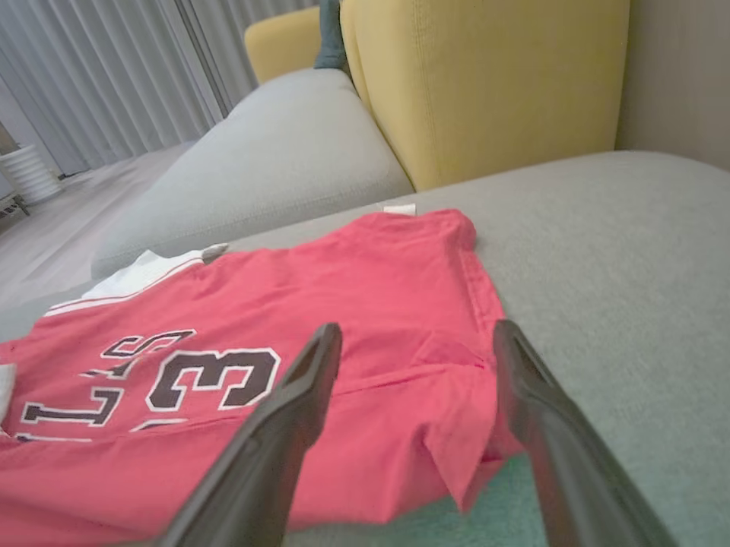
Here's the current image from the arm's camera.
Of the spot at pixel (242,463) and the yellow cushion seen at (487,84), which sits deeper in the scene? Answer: The yellow cushion seen at (487,84).
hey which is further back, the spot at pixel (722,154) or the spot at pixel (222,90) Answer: The spot at pixel (222,90).
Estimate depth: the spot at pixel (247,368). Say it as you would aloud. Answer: Twenty-three centimetres.
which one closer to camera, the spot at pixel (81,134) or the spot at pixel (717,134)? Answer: The spot at pixel (717,134).
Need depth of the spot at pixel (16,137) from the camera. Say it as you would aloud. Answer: Three hundred eighteen centimetres.
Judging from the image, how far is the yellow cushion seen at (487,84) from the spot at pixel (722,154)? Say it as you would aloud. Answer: Thirty centimetres.
